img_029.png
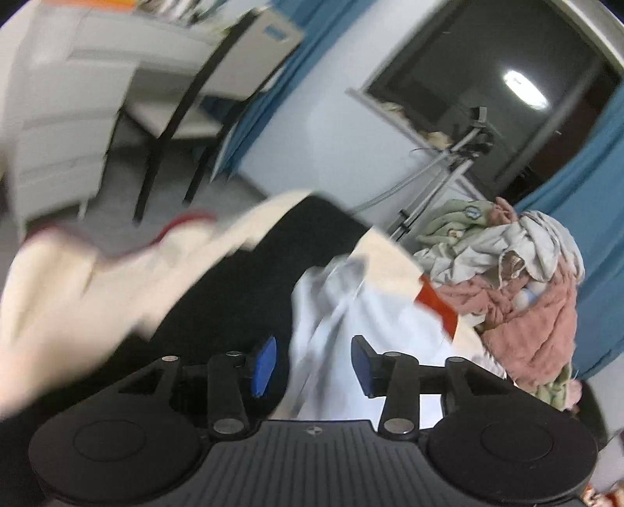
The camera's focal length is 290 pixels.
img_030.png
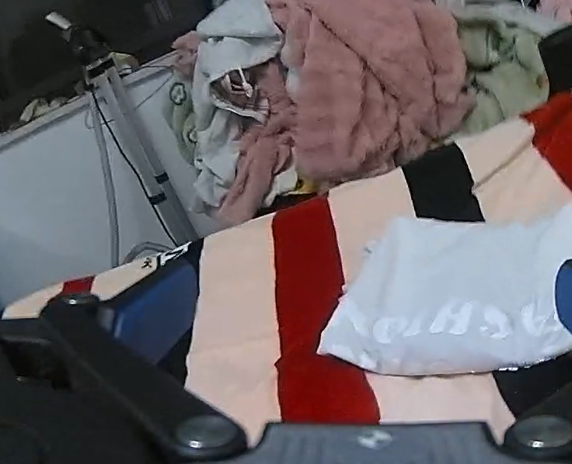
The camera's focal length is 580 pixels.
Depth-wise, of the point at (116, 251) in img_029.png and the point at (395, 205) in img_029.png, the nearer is the point at (116, 251) in img_029.png.
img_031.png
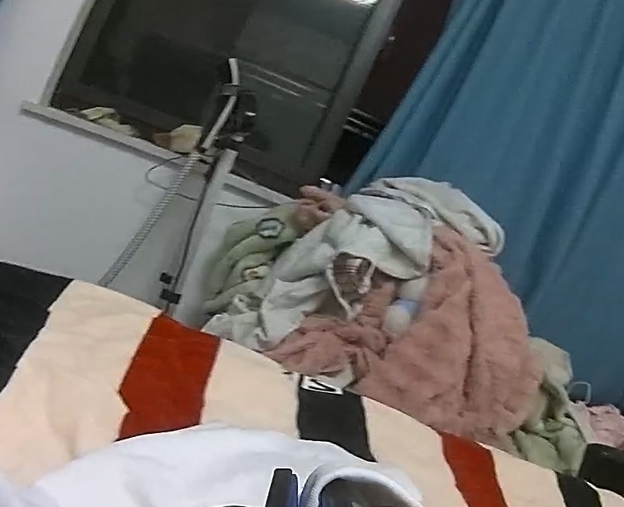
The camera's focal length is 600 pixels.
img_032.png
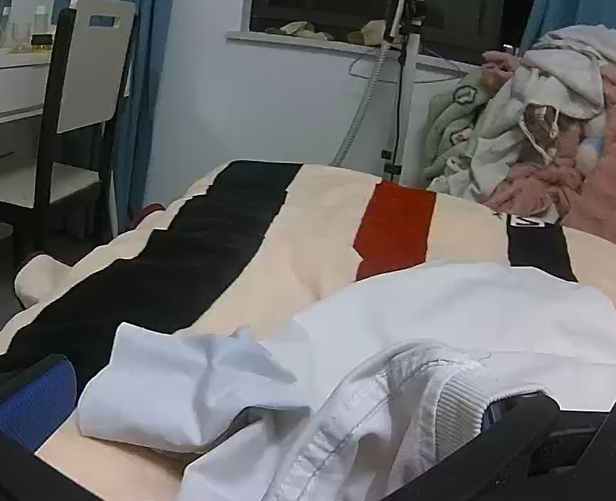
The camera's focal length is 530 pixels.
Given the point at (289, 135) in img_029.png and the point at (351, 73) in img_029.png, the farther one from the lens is the point at (289, 135) in img_029.png.
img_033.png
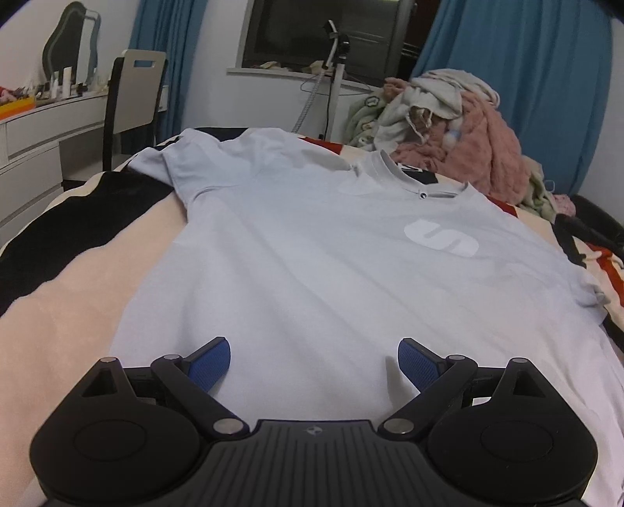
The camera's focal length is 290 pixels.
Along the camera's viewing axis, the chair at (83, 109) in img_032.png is 126 cm out.
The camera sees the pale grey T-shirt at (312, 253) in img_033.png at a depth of 24 cm.
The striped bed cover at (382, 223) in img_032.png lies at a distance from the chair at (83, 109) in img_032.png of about 96 cm.
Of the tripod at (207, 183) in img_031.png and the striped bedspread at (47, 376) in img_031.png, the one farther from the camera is the tripod.
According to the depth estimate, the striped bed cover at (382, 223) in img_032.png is 66 cm from the camera.
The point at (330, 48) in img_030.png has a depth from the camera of 127 cm.
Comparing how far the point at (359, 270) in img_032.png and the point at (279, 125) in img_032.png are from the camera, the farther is the point at (279, 125) in img_032.png.
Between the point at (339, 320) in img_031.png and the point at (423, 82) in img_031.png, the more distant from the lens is the point at (423, 82) in img_031.png.
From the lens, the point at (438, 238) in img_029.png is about 117 cm away.
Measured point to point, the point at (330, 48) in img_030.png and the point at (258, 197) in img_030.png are 40 cm apart.
